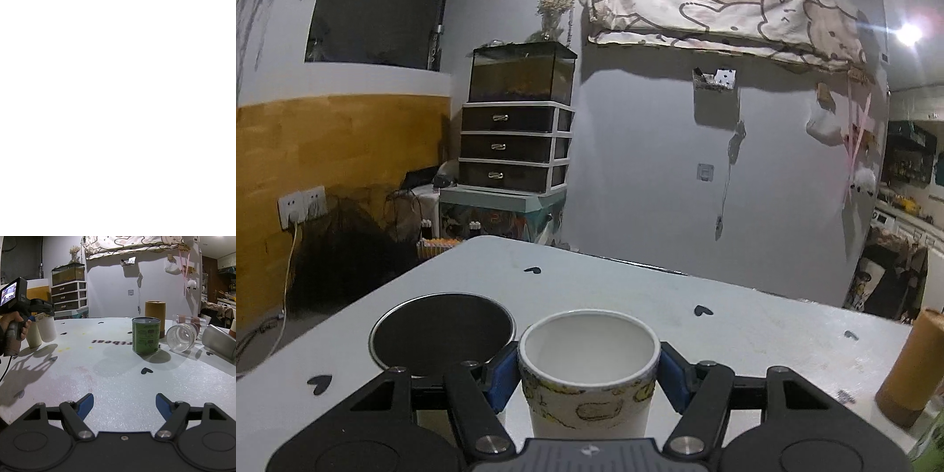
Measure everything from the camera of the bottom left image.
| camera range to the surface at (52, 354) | 37.5 cm |
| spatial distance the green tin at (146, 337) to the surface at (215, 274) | 349.6 cm |
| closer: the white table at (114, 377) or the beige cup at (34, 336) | the white table |
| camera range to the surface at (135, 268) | 107.1 cm |
